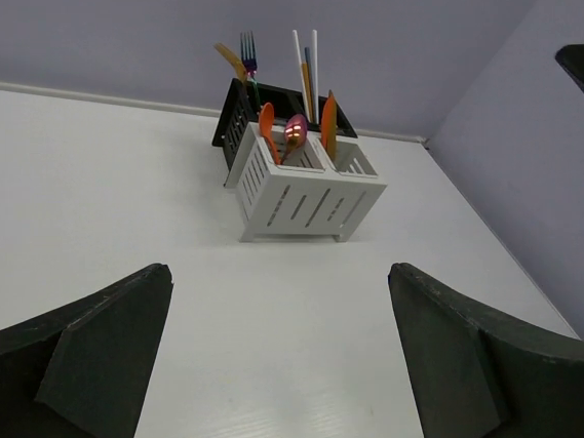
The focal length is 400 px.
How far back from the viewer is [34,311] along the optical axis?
39.9 centimetres

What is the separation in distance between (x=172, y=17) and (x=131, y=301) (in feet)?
2.11

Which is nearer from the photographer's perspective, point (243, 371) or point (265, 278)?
point (243, 371)

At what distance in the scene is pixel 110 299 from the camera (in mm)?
104

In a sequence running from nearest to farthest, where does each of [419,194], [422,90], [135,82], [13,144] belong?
[13,144], [135,82], [419,194], [422,90]

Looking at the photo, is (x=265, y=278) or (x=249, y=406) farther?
(x=265, y=278)

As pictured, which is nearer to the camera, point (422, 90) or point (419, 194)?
point (419, 194)

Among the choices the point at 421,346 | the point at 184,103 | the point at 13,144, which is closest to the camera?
the point at 421,346

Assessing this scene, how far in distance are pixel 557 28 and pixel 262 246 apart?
753 mm

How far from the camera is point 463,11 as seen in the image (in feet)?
2.67

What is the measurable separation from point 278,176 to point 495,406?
1.418ft

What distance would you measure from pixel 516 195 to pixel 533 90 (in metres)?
0.22

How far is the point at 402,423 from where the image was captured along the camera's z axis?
47.2 centimetres

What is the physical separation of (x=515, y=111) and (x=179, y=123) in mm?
718

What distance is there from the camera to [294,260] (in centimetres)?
58.5

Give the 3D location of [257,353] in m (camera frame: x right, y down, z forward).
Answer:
(-0.040, 0.155, 0.461)

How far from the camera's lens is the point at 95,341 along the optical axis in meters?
0.09

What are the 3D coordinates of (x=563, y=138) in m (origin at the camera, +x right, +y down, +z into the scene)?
(0.545, -0.160, 0.794)

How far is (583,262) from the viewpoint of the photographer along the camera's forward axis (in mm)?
763

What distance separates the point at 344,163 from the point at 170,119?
0.31 metres

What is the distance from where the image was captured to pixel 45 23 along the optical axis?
0.58m

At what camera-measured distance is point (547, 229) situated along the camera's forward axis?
0.82m

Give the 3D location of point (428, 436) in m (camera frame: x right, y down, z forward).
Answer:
(0.039, 0.061, 0.111)
